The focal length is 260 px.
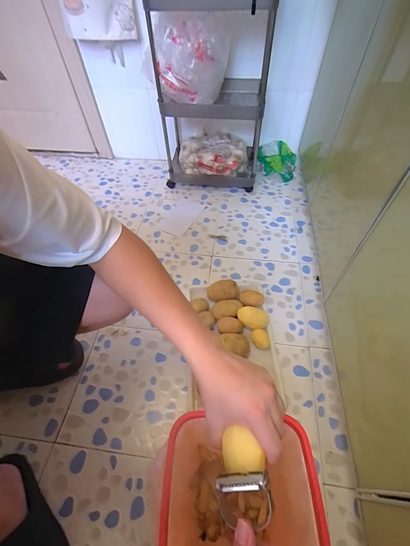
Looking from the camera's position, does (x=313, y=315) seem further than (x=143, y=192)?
No

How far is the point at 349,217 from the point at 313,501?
0.980 meters

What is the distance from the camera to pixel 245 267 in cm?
90.4

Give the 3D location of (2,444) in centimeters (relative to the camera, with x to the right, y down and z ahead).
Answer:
(-46.2, 39.2, 60.1)

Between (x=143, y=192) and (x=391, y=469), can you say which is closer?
(x=391, y=469)

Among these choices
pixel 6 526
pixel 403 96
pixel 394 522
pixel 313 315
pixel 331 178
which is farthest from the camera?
pixel 331 178

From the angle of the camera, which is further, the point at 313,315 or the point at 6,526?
the point at 313,315

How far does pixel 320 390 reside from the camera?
2.179 feet

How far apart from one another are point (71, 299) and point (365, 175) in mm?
1218

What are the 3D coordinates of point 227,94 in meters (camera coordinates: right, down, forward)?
(0.088, -0.703, 1.038)

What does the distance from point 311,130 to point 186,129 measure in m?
0.578

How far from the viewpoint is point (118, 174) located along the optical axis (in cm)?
122.7

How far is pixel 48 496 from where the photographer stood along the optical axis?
0.542 m

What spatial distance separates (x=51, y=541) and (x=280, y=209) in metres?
1.135

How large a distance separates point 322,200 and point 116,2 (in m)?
0.981

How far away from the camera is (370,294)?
2.699ft

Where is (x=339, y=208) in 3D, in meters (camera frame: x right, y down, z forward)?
(0.560, -0.271, 1.099)

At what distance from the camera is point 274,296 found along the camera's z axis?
2.734 ft

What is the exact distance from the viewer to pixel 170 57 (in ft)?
2.519

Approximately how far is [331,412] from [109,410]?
0.539 meters

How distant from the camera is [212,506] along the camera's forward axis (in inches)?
20.60

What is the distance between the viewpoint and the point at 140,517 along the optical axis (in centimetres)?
52.6

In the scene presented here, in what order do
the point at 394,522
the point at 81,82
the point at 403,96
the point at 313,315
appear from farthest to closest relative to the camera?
1. the point at 81,82
2. the point at 403,96
3. the point at 313,315
4. the point at 394,522
